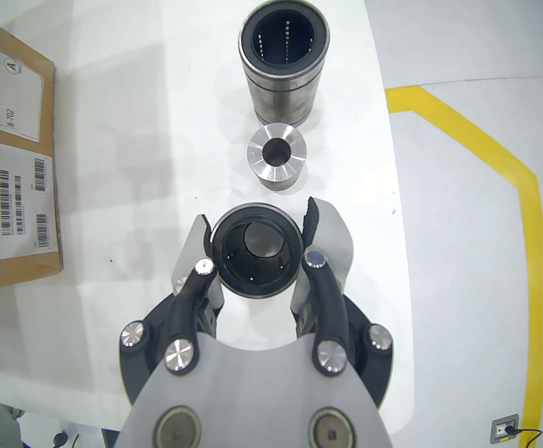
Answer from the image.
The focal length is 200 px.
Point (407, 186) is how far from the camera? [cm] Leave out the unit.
70.4

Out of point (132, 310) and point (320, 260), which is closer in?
point (320, 260)

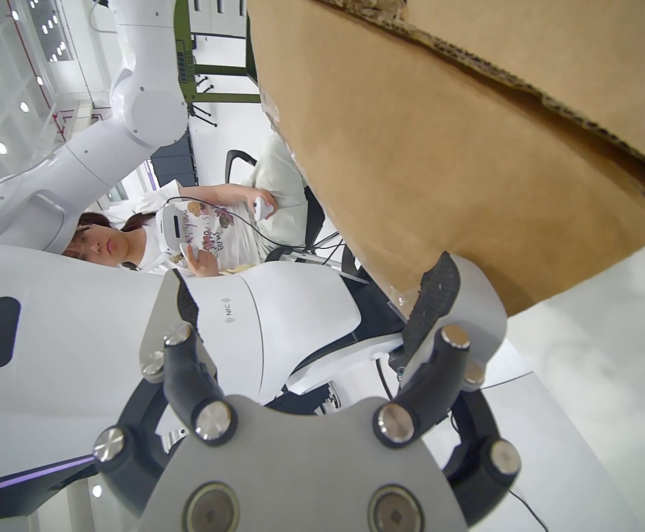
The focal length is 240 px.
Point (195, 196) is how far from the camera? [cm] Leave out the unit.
79.9

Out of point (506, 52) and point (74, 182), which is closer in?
point (506, 52)

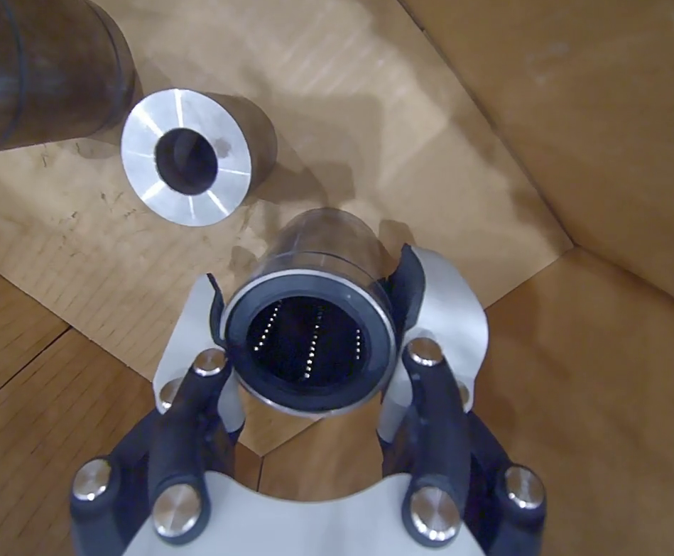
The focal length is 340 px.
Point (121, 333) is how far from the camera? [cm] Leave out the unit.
17.5

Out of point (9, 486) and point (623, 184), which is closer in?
point (623, 184)

